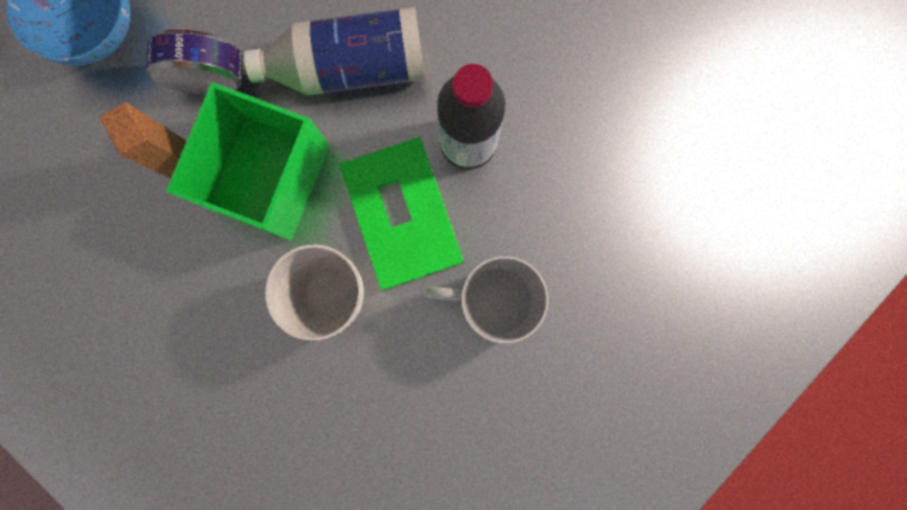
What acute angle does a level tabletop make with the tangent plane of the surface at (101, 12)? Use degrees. 0
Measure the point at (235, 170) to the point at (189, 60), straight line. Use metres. 0.12
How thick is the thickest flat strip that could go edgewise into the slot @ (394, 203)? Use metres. 0.02
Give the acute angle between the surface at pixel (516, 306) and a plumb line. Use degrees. 90
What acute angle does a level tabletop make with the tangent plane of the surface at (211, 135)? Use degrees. 90
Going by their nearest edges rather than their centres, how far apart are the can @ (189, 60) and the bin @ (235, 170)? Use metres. 0.02
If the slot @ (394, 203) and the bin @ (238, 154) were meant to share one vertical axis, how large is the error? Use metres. 0.13
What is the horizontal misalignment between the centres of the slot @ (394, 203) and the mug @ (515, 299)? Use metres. 0.14
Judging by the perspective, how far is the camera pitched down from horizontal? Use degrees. 85
